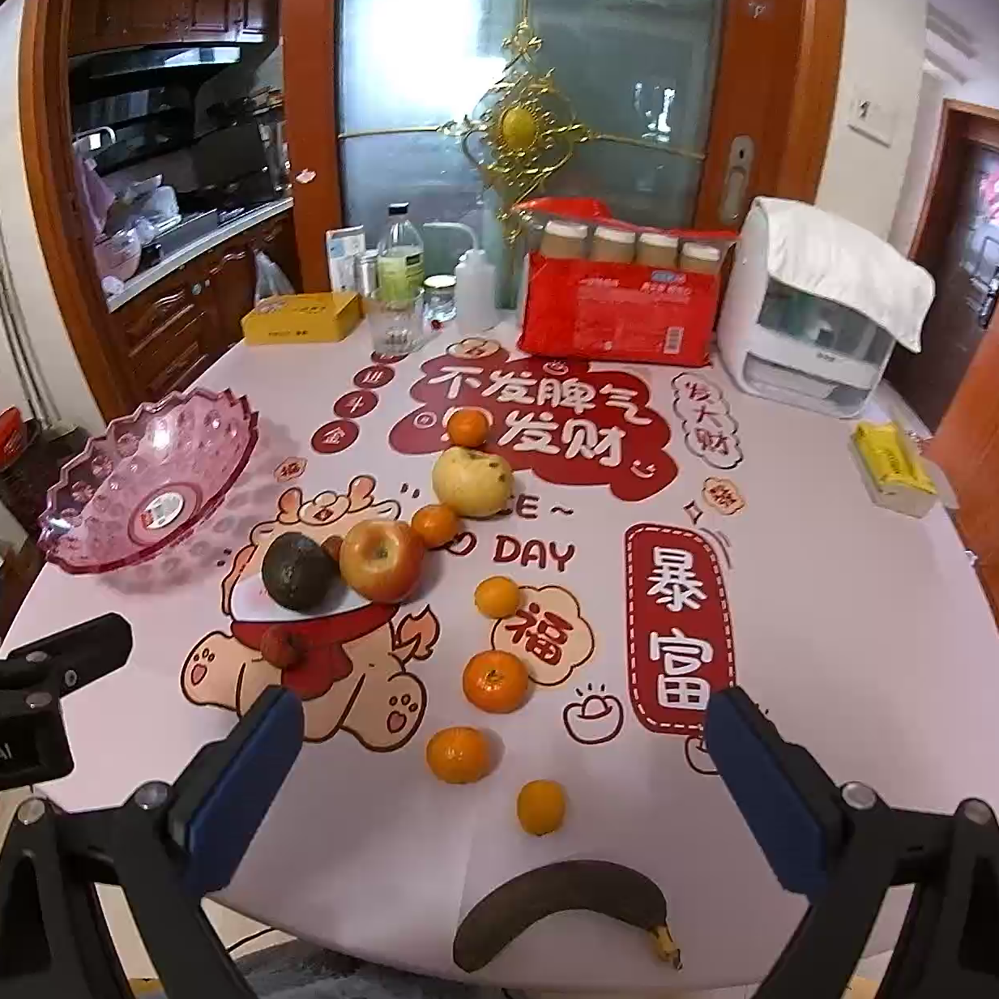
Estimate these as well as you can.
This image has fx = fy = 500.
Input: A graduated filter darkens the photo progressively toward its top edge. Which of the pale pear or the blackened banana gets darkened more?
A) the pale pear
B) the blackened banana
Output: A) the pale pear
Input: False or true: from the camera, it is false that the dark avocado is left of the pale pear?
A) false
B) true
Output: A) false
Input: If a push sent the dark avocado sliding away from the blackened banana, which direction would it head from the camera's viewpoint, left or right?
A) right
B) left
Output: B) left
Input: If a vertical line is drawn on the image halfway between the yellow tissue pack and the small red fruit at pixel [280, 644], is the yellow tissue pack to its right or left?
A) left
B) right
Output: B) right
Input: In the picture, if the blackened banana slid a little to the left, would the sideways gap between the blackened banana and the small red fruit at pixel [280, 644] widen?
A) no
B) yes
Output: A) no
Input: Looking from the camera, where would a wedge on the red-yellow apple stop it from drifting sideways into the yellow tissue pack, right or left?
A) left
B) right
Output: B) right
